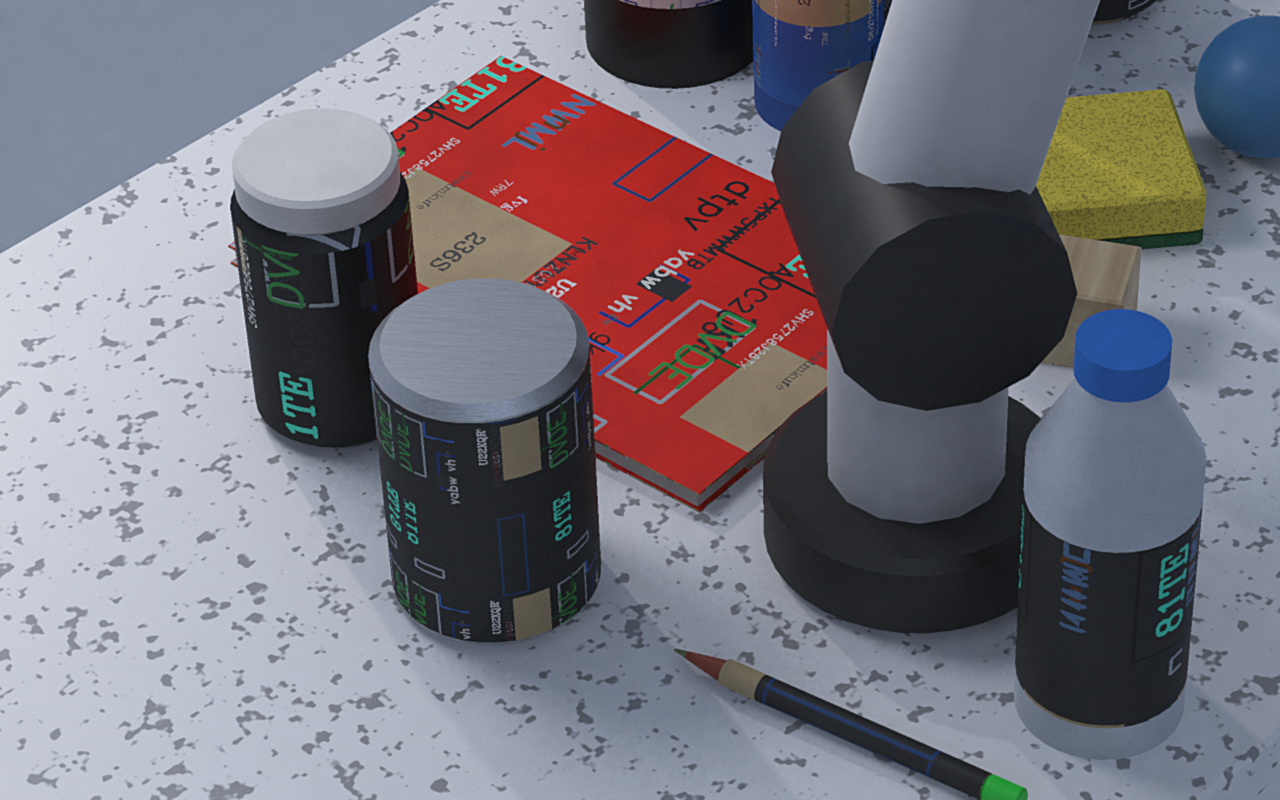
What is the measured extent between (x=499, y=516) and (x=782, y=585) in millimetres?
118

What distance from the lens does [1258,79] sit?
142.7 centimetres

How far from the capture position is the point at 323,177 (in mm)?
1283

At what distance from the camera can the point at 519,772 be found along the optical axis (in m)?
1.221

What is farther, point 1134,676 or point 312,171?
point 312,171

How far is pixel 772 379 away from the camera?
4.451ft

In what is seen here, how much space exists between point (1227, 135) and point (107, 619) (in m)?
0.484

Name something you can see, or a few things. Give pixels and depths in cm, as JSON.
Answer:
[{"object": "bottle", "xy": [1109, 548], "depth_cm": 115.5}, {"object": "can", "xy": [487, 459], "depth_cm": 120.7}]

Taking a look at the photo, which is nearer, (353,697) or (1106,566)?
(1106,566)

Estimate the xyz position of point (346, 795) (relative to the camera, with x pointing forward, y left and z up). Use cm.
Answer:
(121.5, 9.8, -13.1)

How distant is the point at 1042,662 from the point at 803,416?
14.8 centimetres

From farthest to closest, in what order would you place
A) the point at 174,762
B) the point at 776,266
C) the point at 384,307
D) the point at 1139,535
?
the point at 776,266, the point at 384,307, the point at 174,762, the point at 1139,535

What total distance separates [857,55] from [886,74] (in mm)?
304

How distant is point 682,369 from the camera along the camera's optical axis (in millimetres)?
1363

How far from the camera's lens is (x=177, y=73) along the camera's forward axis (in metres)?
3.182

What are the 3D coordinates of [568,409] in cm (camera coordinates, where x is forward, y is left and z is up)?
(121.2, 2.4, -0.3)

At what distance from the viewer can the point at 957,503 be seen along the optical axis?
1254 millimetres

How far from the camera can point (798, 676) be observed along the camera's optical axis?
4.104 feet
